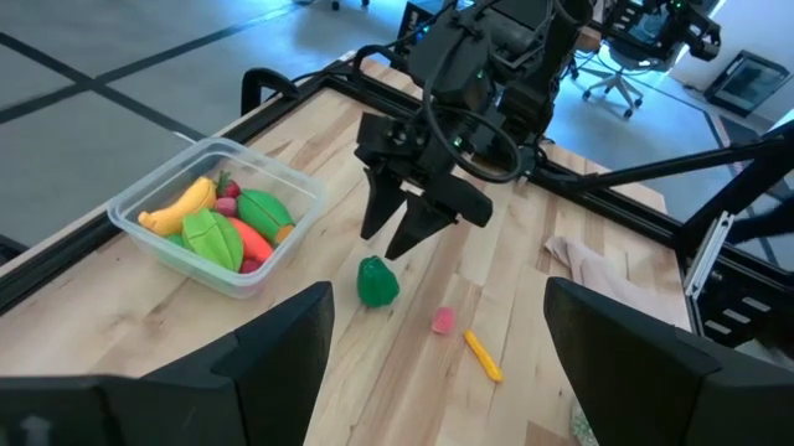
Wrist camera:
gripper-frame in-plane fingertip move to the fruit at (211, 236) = left: 19.8 centimetres and down: 8.7 centimetres
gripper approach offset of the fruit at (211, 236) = 27.1 centimetres
